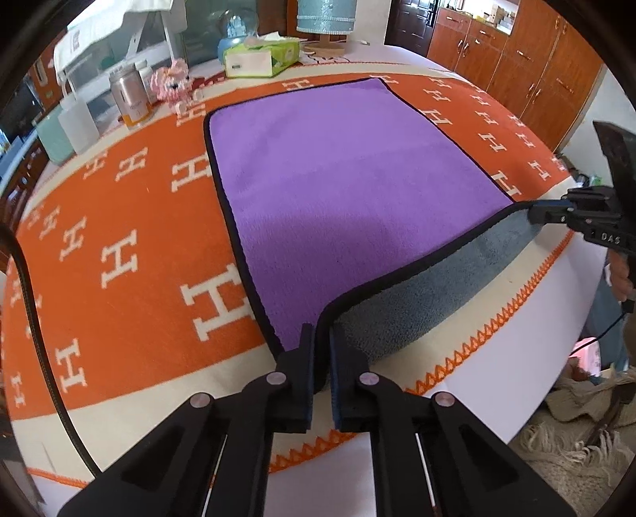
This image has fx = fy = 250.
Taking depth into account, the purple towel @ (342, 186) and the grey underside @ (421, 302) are 0.12 m apart.
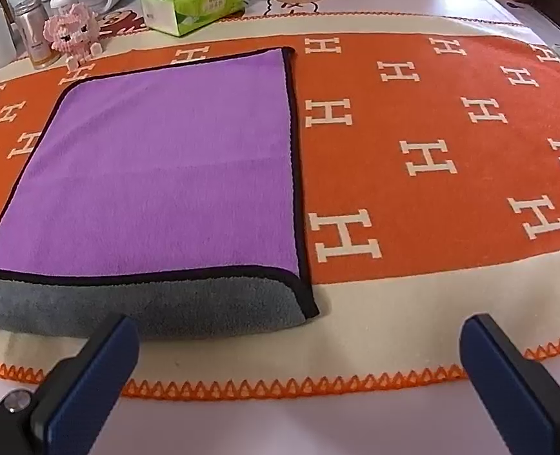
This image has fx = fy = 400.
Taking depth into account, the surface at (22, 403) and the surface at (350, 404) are 0.19 m apart.
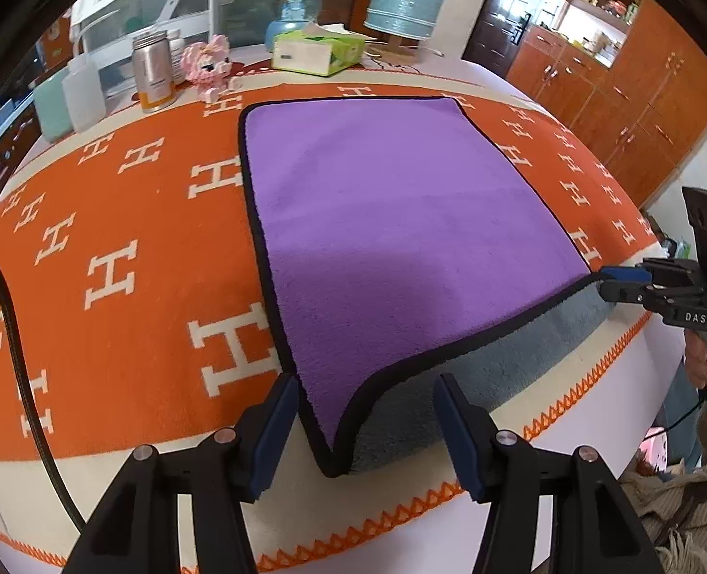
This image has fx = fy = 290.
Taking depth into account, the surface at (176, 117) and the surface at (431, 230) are 0.32 m apart.
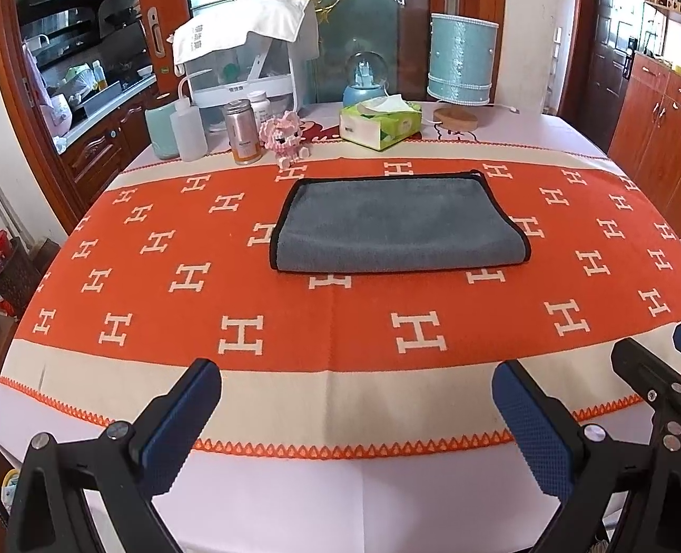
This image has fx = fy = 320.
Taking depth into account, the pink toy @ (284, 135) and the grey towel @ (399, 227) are 0.26 m apart.
